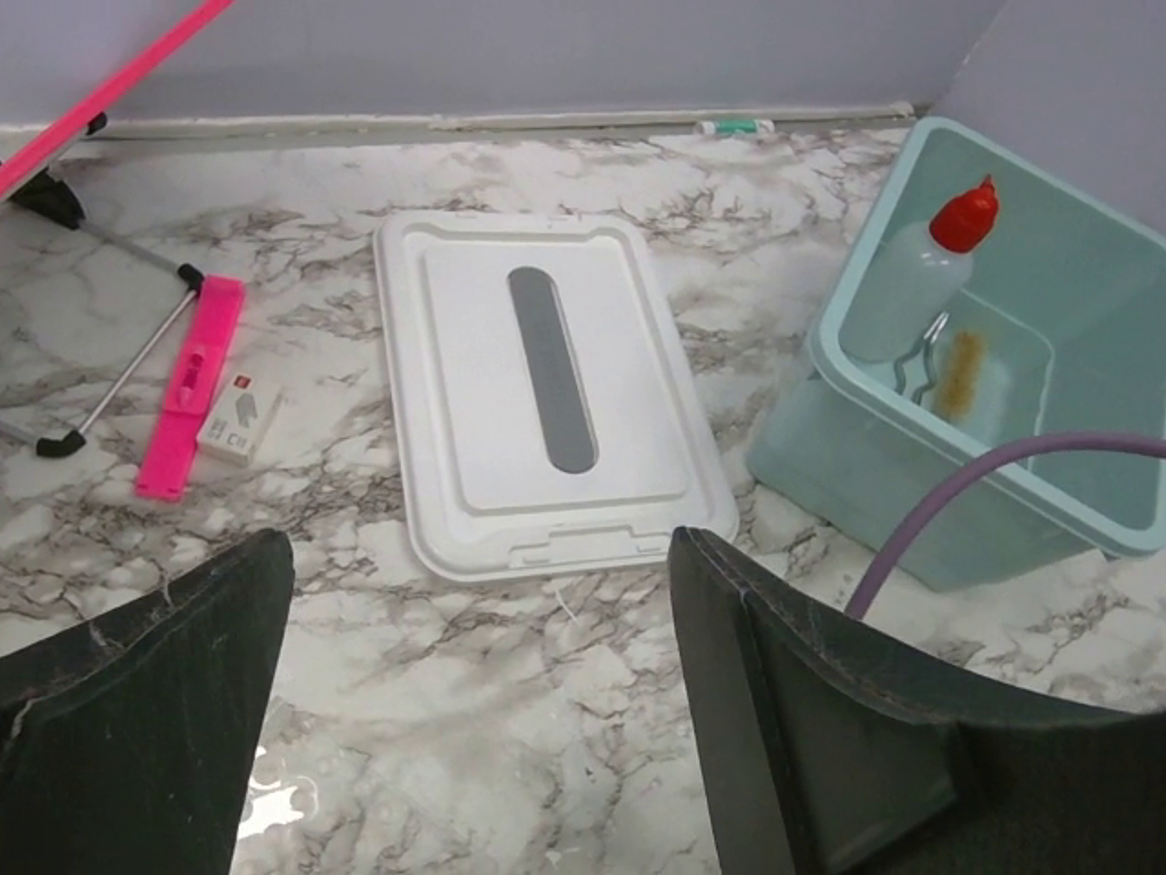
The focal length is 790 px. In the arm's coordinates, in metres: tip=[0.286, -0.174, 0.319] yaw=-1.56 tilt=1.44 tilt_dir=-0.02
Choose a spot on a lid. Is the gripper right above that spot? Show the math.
Lid: pixel (543, 383)
Spot straight below the gripper: (380, 798)
Gap right in the image ≈ 0.085 m
Gap up in the image ≈ 0.257 m
Image right, in the arm's axes = (cos(yaw), sin(yaw)) = (cos(-1.56), sin(-1.56)) = (0.011, -1.000)
Image up, in the arm's axes = (-sin(yaw), cos(yaw)) = (1.000, 0.011)
Move = gap right × image right + gap up × image up = 0.085 × (0.011, -1.000) + 0.257 × (1.000, 0.011) = (0.258, -0.082) m
Target = tip + move = (0.286, -0.174) + (0.258, -0.082) = (0.544, -0.256) m
Distance to move = √(0.258² + (-0.082)²) = 0.271 m
Lined up (within 0.02 m)? 0.271 ≥ 0.02, so no
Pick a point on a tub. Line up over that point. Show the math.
Tub: pixel (1099, 518)
Spot straight below the gripper: (380, 798)
Gap right in the image ≈ 0.346 m
Gap up in the image ≈ 0.118 m
Image right, in the arm's axes = (cos(yaw), sin(yaw)) = (cos(-1.56), sin(-1.56)) = (0.011, -1.000)
Image up, in the arm's axes = (-sin(yaw), cos(yaw)) = (1.000, 0.011)
Move = gap right × image right + gap up × image up = 0.346 × (0.011, -1.000) + 0.118 × (1.000, 0.011) = (0.122, -0.345) m
Target = tip + move = (0.286, -0.174) + (0.122, -0.345) = (0.408, -0.519) m
Distance to move = √(0.122² + (-0.345)²) = 0.366 m
Lined up already (within 0.02 m)? 0.366 ≥ 0.02, so no
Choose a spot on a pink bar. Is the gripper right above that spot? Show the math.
Pink bar: pixel (194, 383)
Spot straight below the gripper: (380, 798)
Gap right in the image ≈ -0.134 m
Gap up in the image ≈ 0.226 m
Image right, in the arm's axes = (cos(yaw), sin(yaw)) = (cos(-1.56), sin(-1.56)) = (0.011, -1.000)
Image up, in the arm's axes = (-sin(yaw), cos(yaw)) = (1.000, 0.011)
Move = gap right × image right + gap up × image up = -0.134 × (0.011, -1.000) + 0.226 × (1.000, 0.011) = (0.225, 0.136) m
Target = tip + move = (0.286, -0.174) + (0.225, 0.136) = (0.511, -0.038) m
Distance to move = √(0.225² + 0.136²) = 0.263 m
Lined up (within 0.02 m)? 0.263 ≥ 0.02, so no
